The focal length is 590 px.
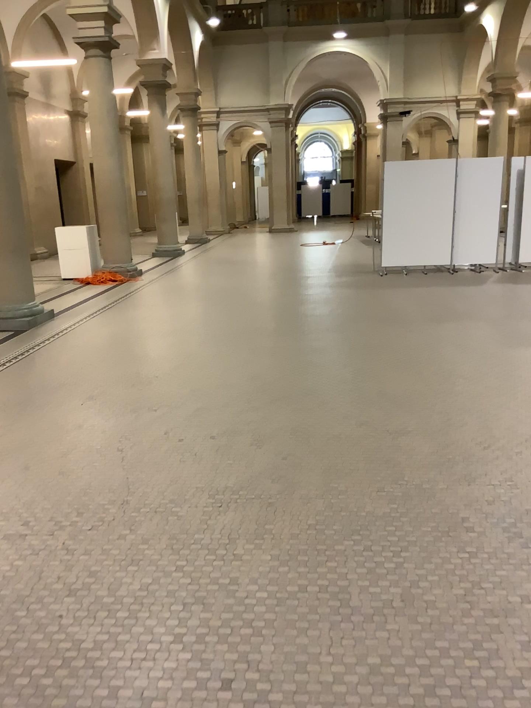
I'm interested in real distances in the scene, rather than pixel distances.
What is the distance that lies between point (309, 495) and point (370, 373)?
6.59 ft

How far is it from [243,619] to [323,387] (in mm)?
2576

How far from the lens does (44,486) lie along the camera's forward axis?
318 centimetres

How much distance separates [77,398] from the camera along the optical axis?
4.52 m

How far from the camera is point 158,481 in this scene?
3.19m

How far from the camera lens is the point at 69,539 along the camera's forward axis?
2.68 metres

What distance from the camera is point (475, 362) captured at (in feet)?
16.2

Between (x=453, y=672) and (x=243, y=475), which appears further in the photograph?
(x=243, y=475)

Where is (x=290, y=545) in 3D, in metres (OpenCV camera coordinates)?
(0.11, 0.87, 2.57)

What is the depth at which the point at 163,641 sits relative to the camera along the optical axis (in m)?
2.04

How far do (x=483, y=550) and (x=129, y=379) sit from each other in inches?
128

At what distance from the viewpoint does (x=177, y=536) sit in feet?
8.75

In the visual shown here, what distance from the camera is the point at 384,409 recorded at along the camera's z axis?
407 cm

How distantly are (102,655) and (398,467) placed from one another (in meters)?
1.83

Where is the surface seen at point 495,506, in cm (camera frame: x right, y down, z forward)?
(111, 77, 282)

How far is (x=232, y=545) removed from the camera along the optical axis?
2.59 m

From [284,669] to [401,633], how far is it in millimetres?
434

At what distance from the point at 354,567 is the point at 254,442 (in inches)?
52.8

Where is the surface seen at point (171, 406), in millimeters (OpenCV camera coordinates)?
(-677, 440, 4285)

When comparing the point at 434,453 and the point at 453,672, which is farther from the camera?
the point at 434,453
